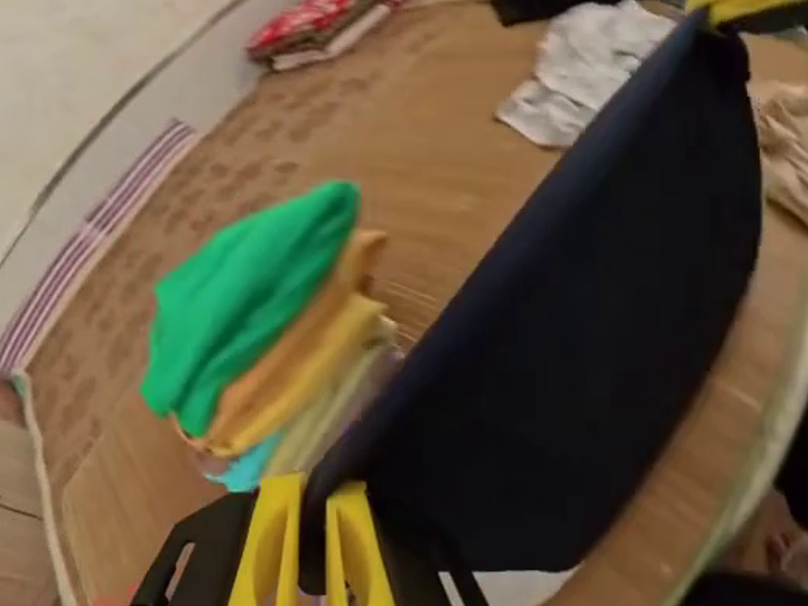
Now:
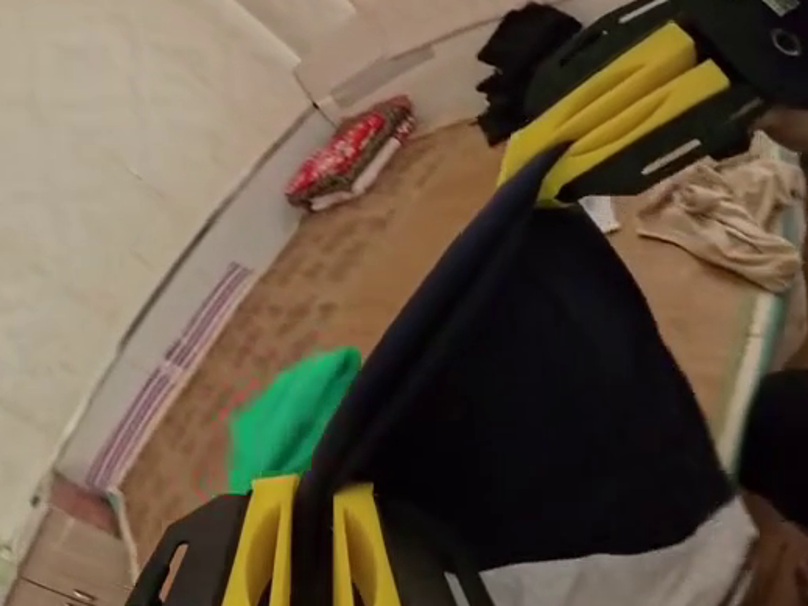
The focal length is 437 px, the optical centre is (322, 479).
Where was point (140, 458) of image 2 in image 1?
[50, 336]
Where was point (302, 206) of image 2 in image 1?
[264, 64]
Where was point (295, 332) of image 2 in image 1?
[242, 194]
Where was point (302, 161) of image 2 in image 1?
[271, 16]
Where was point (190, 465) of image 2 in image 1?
[107, 343]
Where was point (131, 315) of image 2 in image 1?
[51, 172]
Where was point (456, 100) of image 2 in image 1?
out of view
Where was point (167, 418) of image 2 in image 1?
[83, 290]
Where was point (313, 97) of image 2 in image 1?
out of view
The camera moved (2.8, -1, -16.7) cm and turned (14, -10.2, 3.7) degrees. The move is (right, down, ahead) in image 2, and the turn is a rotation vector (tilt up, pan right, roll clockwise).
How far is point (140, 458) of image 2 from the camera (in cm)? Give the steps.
Match in image 1: (50, 336)
Lens distortion: too large to triangulate
Depth ≈ 190.0 cm
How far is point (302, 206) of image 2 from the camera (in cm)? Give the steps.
Match in image 1: (264, 64)
Lens distortion: too large to triangulate
Depth ≈ 186.5 cm
